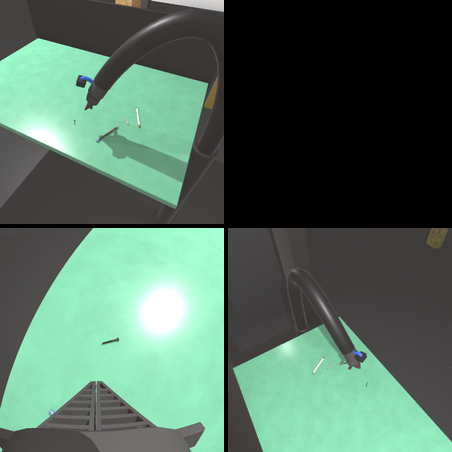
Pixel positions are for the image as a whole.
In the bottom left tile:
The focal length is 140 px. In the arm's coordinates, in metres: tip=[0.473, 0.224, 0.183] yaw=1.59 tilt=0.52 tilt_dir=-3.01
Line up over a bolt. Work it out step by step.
Bolt: pixel (111, 341)
Spot straight below the gripper: (103, 379)
Offset right in the image ≈ 0.015 m
Offset up in the image ≈ 0.058 m
Image right, in the arm's axes = (cos(yaw), sin(yaw)) = (cos(1.59), sin(1.59)) = (-0.019, 1.000)
Image up, in the arm's axes = (-sin(yaw), cos(yaw)) = (-1.000, -0.019)
Move = offset right * image right + offset up * image up = 0.015 * (-0.019, 1.000) + 0.058 * (-1.000, -0.019) = (-0.058, 0.014) m
New position = tip + move = (0.473, 0.224) + (-0.058, 0.014) = (0.415, 0.238) m
Length of the move = sqrt((-0.058)^2 + 0.014^2) = 0.060 m
Lined up already (within 0.02 m)? 0.060 >= 0.02, so no
